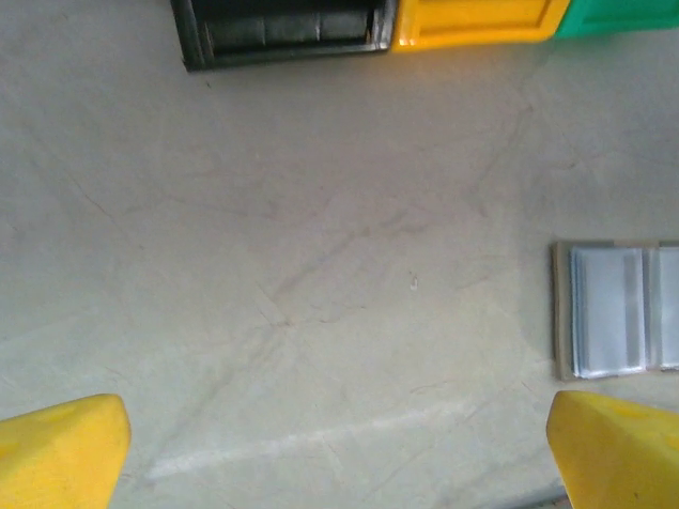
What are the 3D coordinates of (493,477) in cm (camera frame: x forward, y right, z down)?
(29.6, 10.9, 15.8)

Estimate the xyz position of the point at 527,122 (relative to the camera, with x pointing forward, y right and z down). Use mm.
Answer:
(313, 140, -98)

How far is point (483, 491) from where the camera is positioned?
293 mm

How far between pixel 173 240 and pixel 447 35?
0.209m

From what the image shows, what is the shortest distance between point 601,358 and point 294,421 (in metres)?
0.228

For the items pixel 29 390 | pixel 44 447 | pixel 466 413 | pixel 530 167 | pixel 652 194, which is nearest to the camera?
pixel 44 447

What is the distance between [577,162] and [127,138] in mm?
318

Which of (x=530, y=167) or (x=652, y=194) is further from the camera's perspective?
(x=652, y=194)

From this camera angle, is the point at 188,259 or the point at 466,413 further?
the point at 466,413

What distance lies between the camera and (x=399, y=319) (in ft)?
0.922

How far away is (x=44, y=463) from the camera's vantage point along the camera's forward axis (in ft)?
0.220

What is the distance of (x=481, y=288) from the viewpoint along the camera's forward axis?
0.298 meters

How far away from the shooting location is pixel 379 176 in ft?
0.921

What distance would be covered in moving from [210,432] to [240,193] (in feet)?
0.475

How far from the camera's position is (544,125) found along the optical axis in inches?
12.48

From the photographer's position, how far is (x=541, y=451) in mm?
307

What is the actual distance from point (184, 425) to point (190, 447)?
1.4 cm

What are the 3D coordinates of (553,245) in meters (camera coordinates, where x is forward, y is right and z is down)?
(0.315, 0.160, -0.007)

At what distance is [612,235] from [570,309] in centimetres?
7.4

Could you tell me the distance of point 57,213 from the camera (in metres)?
0.230

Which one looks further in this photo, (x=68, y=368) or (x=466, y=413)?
(x=466, y=413)

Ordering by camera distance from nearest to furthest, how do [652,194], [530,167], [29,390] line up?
[29,390] → [530,167] → [652,194]

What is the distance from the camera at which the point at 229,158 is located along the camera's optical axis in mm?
256
